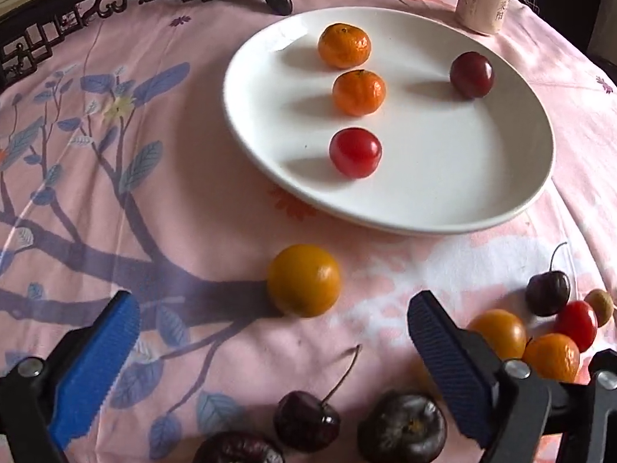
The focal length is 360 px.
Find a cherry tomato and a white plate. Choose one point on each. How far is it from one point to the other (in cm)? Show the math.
Cherry tomato: at (355, 150), depth: about 20.8 cm
White plate: at (460, 166), depth: about 23.1 cm
Offset in the image plane: about 8.4 cm
Depth offset = 23.1 - 20.8 = 2.3 cm
Total distance = sqrt(offset in the image plane^2 + depth offset^2) = sqrt(8.4^2 + 2.3^2) = 8.7 cm
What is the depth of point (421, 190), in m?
0.219
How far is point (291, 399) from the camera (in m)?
0.139
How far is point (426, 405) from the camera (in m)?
0.133
